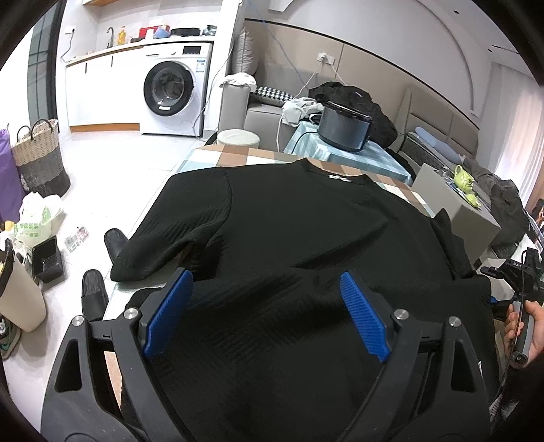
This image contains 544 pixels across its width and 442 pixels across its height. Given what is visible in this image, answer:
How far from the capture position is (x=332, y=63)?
6.649ft

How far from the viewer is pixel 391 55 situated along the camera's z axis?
179.1 centimetres

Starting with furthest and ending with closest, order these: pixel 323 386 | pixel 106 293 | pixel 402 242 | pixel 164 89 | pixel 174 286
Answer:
pixel 164 89
pixel 106 293
pixel 402 242
pixel 323 386
pixel 174 286

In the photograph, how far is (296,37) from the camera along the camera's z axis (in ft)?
6.028

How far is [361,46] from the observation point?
1.807 m

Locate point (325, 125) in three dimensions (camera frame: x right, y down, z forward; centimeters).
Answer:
(41.1, -59.6, 128.2)

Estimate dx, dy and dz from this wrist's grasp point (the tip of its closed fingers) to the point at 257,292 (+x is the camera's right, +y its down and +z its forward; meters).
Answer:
(-0.007, 0.052, 0.092)

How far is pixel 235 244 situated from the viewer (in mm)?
321

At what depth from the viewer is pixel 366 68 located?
2002 mm

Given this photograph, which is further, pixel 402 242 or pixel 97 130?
pixel 97 130

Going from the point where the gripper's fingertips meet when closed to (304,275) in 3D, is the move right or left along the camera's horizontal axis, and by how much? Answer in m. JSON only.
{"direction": "right", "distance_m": 0.052}

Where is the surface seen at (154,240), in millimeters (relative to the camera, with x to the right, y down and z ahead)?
(-171, 40, 295)

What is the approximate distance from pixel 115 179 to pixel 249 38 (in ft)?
6.003

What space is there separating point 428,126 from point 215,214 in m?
3.216

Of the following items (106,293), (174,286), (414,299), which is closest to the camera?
(174,286)

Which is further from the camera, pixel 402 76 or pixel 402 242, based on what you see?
pixel 402 76

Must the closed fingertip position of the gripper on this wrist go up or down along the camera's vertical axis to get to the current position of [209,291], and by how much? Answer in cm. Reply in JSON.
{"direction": "down", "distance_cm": 4.8}

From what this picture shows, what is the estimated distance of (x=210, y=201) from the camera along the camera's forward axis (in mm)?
394

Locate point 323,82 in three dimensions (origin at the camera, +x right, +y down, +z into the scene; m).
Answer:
(0.728, -1.627, 2.142)

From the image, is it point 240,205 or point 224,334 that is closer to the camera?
point 224,334

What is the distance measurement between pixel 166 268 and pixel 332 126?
1301 millimetres

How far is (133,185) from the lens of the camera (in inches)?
50.21

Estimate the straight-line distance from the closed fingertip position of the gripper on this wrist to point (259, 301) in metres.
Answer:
0.111

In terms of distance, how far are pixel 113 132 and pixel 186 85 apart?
1.162m

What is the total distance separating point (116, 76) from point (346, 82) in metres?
2.699

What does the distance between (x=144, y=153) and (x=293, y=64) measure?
1968mm

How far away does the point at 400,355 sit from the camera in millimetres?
47
